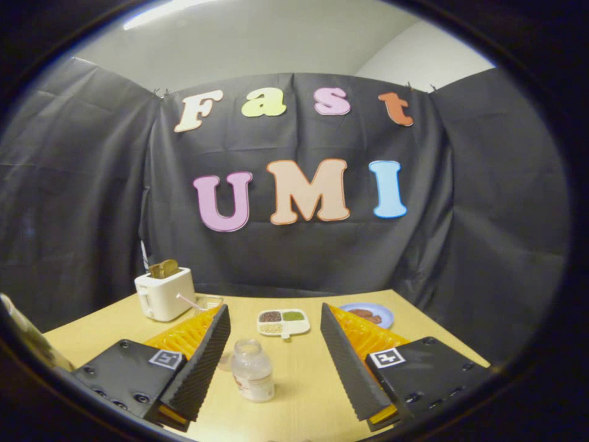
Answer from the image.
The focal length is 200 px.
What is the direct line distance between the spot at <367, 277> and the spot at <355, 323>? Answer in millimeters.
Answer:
771
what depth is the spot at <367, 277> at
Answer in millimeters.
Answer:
799
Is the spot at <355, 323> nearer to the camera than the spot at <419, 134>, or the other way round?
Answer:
spot at <355, 323>
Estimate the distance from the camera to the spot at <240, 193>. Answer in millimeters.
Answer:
873
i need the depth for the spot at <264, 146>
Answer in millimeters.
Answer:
877
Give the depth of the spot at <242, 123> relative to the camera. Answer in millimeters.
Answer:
896
